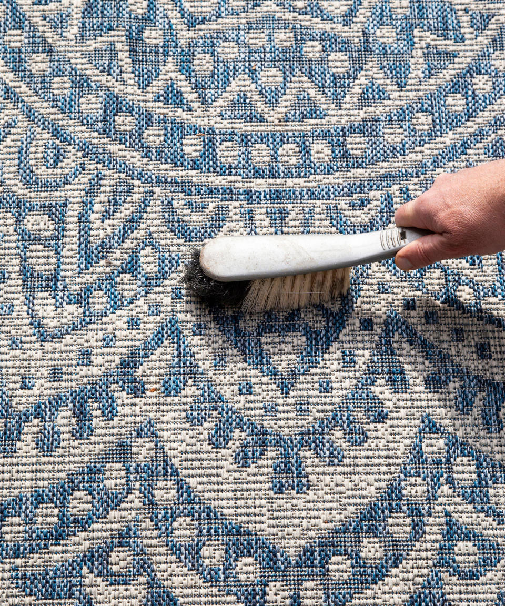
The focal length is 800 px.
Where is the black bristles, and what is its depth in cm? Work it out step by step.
Location: (212, 285)
Edges: (185, 270), (242, 301)
Size in pixels = sqrt((242 - 185)**2 + (301 - 270)**2) = 65 px
True size ~ 6.5 cm
Distance from the camera = focal length * true size / size in pixels = 800 * 6.5 / 65 = 80.0 cm
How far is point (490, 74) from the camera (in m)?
0.866
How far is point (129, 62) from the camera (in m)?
0.861
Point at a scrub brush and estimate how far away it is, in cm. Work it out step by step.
Location: (286, 267)
Edges: (185, 282), (428, 232)
Size in pixels = sqrt((428 - 185)**2 + (282 - 232)**2) = 248 px
True size ~ 24.5 cm
Distance from the camera = focal length * true size / size in pixels = 800 * 24.5 / 248 = 79.0 cm
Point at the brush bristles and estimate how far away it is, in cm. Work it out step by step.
Location: (267, 289)
Edges: (187, 288), (347, 290)
Size in pixels = sqrt((347 - 187)**2 + (290 - 288)**2) = 160 px
True size ~ 16.2 cm
Distance from the camera = focal length * true size / size in pixels = 800 * 16.2 / 160 = 81.0 cm
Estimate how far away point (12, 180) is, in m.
0.841
